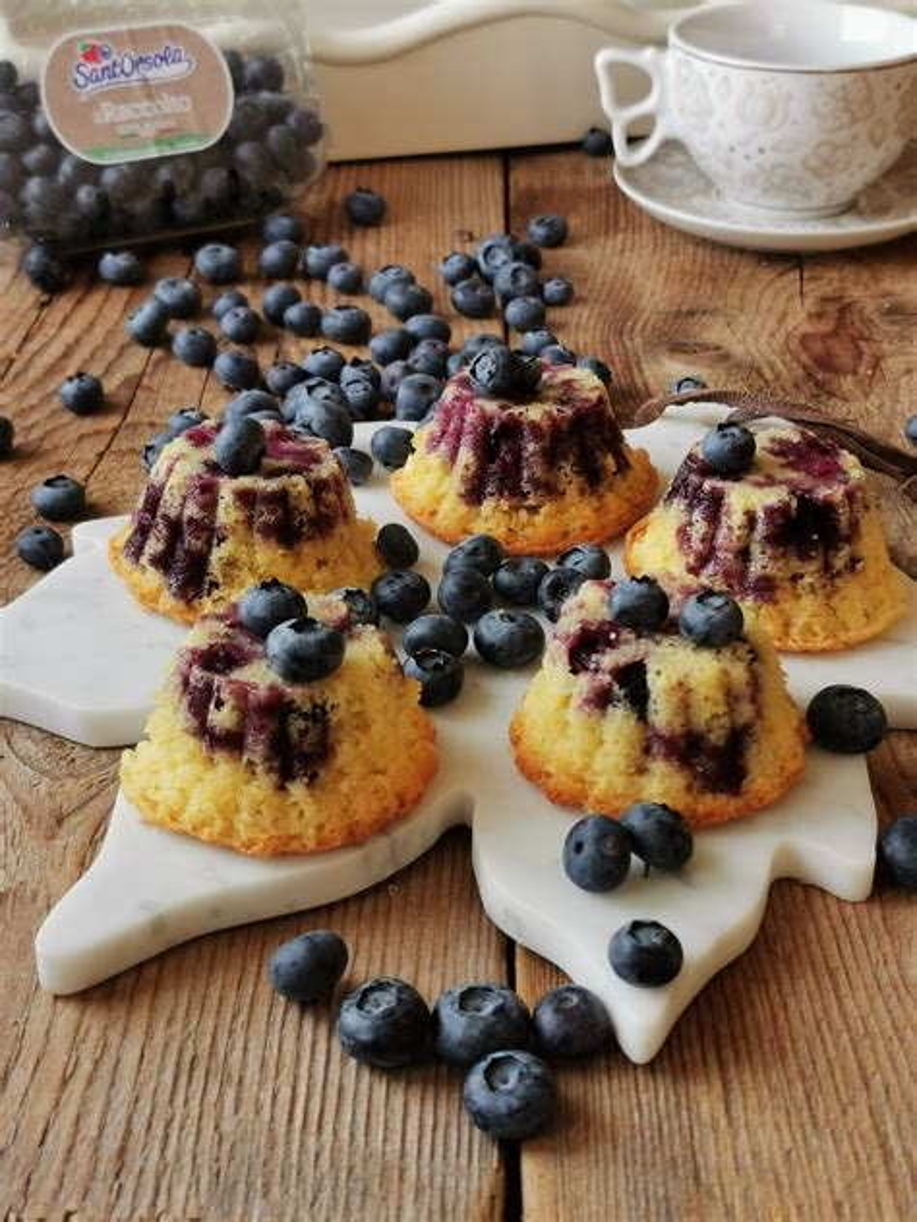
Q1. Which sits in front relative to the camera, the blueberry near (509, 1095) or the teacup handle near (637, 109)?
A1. the blueberry

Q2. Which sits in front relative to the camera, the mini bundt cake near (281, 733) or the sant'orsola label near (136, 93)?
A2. the mini bundt cake

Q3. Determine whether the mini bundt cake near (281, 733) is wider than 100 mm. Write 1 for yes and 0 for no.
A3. 0

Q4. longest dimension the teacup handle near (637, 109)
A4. 38 mm

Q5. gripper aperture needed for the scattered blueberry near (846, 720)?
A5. 17 mm

